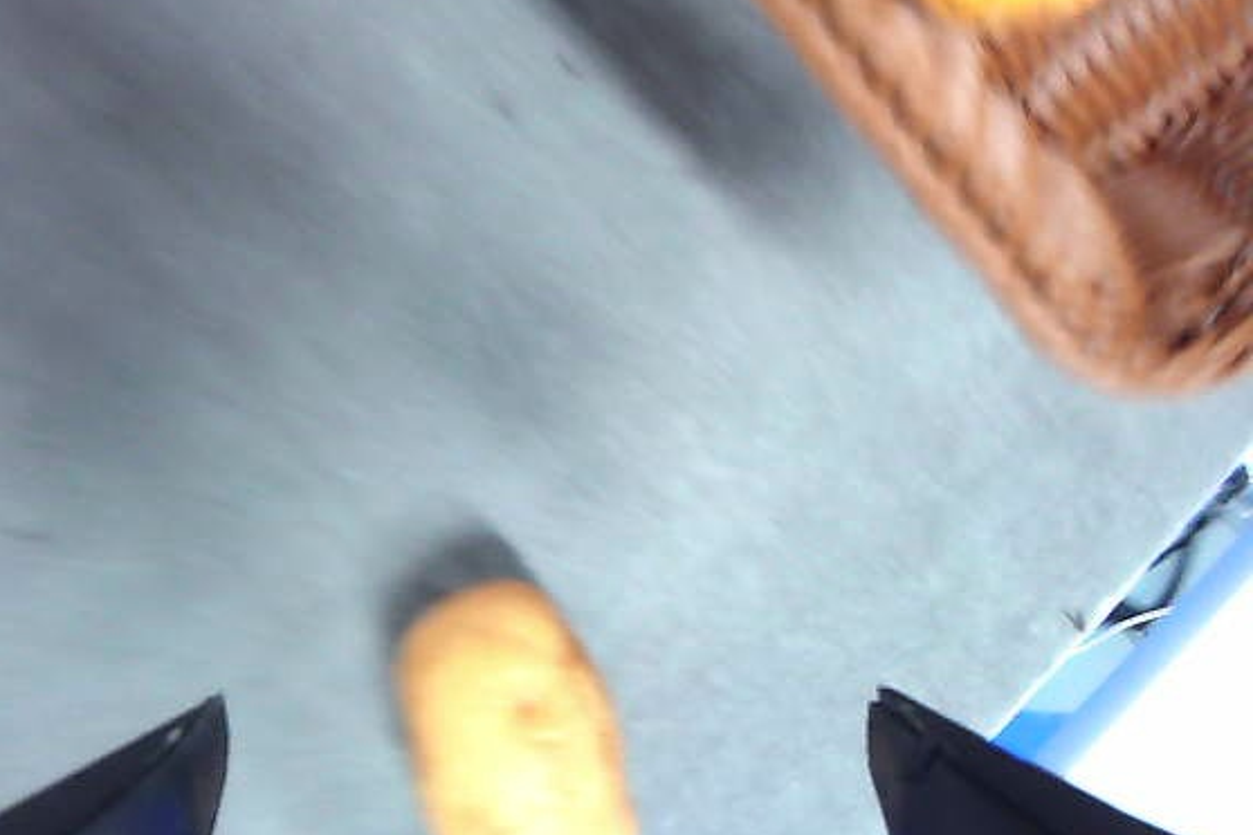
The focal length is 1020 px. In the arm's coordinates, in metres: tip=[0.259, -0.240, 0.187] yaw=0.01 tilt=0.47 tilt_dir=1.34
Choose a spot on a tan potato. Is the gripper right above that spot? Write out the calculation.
Tan potato: pixel (506, 705)
Where the gripper would land: (491, 675)
Gap right in the picture ≈ 0.004 m
Gap up in the picture ≈ -0.008 m
Picture right, in the arm's axes = (cos(yaw), sin(yaw)) = (cos(0.01), sin(0.01)) = (1.000, 0.010)
Picture up, in the arm's axes = (-sin(yaw), cos(yaw)) = (-0.010, 1.000)
Move = gap right · picture right + gap up · picture up = 0.004 · (1.000, 0.010) + (-0.008) · (-0.010, 1.000) = (0.004, -0.008) m
New position = tip + move = (0.259, -0.240) + (0.004, -0.008) = (0.263, -0.248) m
Length of the move = √(0.004² + (-0.008)²) = 0.009 m
Lined up (within 0.02 m)? 0.009 < 0.02, so yes
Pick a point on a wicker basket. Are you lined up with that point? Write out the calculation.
Wicker basket: pixel (1081, 149)
Where the gripper would land: (491, 675)
Gap right in the picture ≈ 0.147 m
Gap up in the picture ≈ 0.133 m
Picture right, in the arm's axes = (cos(yaw), sin(yaw)) = (cos(0.01), sin(0.01)) = (1.000, 0.010)
Picture up, in the arm's axes = (-sin(yaw), cos(yaw)) = (-0.010, 1.000)
Move = gap right · picture right + gap up · picture up = 0.147 · (1.000, 0.010) + 0.133 · (-0.010, 1.000) = (0.146, 0.134) m
New position = tip + move = (0.259, -0.240) + (0.146, 0.134) = (0.405, -0.106) m
Length of the move = √(0.146² + 0.134²) = 0.198 m
Lined up (within 0.02 m)? 0.198 ≥ 0.02, so no
